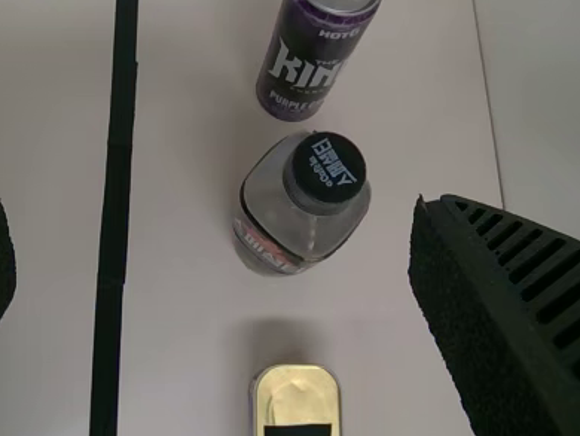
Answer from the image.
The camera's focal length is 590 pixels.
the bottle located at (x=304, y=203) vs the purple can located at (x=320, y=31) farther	The purple can
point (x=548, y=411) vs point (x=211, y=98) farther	Point (x=211, y=98)
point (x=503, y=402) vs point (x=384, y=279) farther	Point (x=384, y=279)
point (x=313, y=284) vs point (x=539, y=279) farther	Point (x=313, y=284)
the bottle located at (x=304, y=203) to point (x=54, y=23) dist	0.30 m
